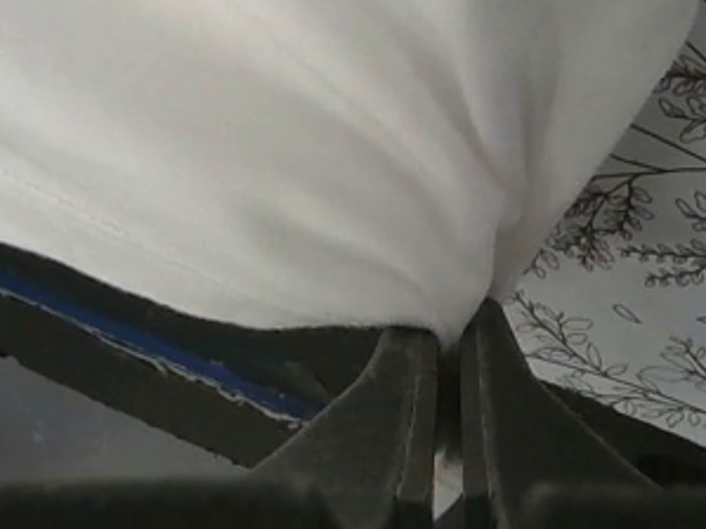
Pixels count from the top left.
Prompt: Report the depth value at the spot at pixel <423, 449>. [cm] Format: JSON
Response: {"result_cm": 8.9}

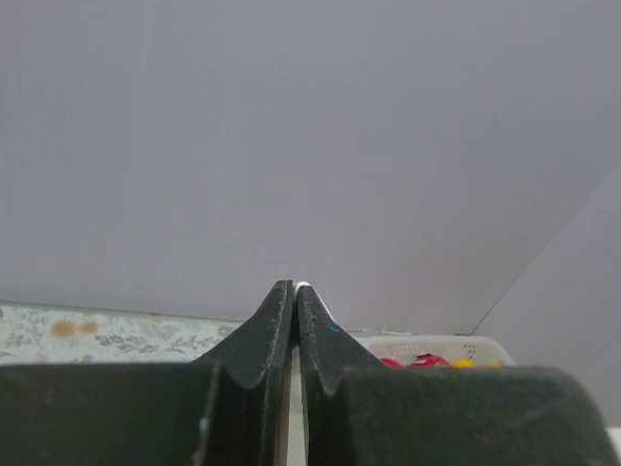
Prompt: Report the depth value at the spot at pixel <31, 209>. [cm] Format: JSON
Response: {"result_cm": 62.4}

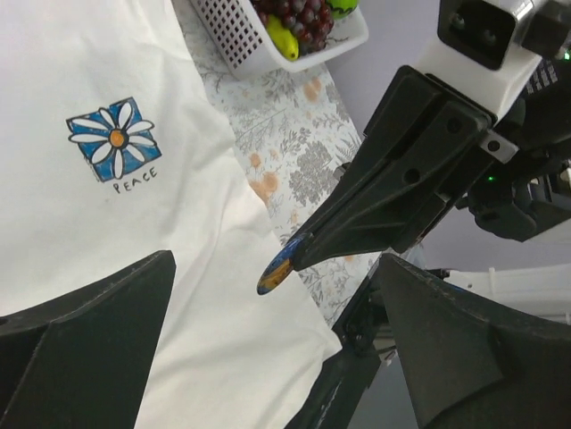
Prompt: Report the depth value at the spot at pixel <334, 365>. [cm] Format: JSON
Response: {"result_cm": 52.2}

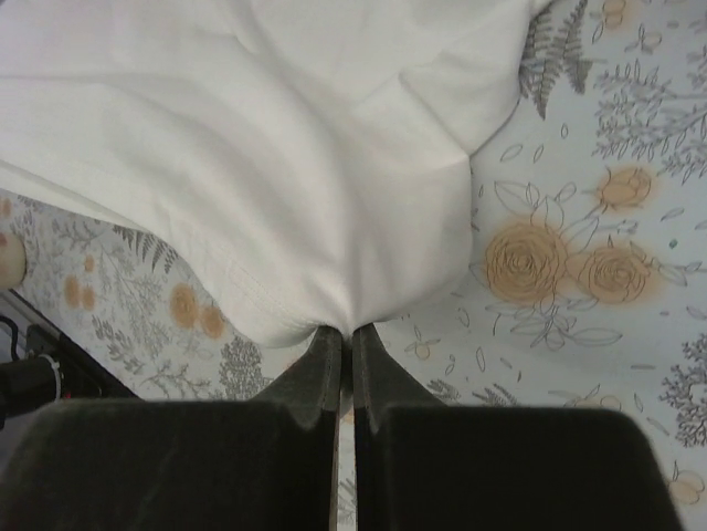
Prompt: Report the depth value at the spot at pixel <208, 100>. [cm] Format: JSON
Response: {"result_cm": 21.3}

